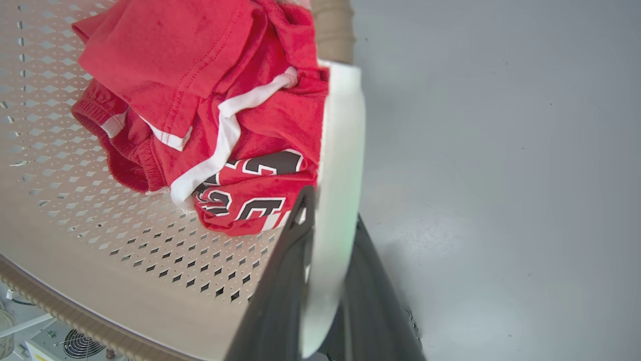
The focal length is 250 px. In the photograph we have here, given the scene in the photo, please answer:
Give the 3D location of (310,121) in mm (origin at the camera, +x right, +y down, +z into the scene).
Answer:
(-5, -40, 176)

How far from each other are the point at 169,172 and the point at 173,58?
3.41 inches

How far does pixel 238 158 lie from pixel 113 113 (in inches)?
4.90

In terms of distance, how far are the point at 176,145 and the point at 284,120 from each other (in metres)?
0.09

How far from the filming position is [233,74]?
0.16m

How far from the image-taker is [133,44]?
0.521ft

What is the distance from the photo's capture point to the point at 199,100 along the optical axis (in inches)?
6.87

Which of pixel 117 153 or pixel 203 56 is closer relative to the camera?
pixel 203 56

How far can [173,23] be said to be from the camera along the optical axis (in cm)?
15.6

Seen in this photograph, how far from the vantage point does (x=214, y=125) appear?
17.8 cm

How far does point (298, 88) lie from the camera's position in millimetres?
178

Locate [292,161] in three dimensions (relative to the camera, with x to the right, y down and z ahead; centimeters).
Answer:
(-1.9, -1.3, 19.0)

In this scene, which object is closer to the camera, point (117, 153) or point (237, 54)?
point (237, 54)

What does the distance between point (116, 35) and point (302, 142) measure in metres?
0.14

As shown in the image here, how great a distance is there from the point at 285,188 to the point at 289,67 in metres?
0.09

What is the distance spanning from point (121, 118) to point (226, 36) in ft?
0.43

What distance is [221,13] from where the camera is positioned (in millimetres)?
154

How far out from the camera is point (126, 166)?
231 mm

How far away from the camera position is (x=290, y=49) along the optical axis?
0.557 ft

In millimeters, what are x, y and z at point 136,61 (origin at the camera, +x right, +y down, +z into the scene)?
(-119, -77, 161)
